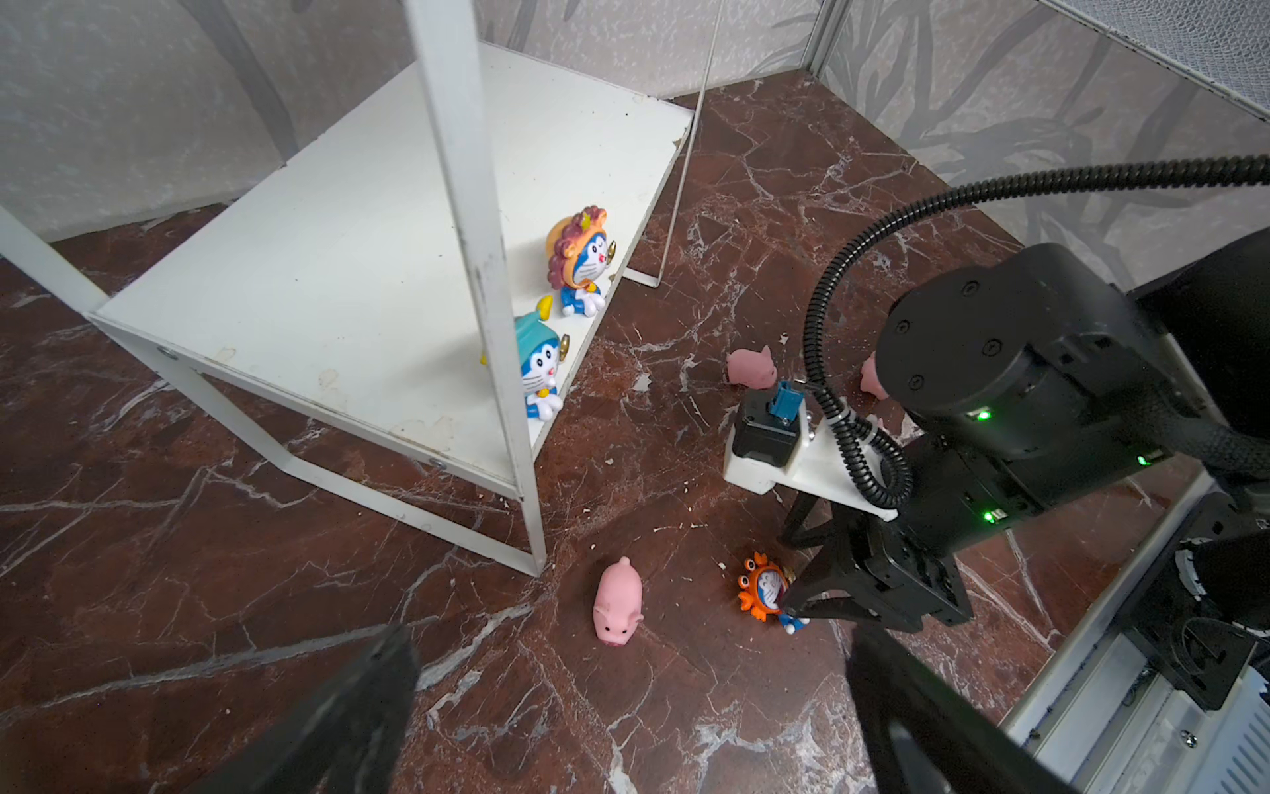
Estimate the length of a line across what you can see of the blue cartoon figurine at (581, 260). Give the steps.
Actual size ≈ 4.7 cm
Edges: (581, 212), (581, 311)
Size in the image = 311 − 212 = 99 px
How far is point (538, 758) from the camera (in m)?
0.27
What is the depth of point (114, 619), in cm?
27.4
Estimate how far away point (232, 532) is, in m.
0.30
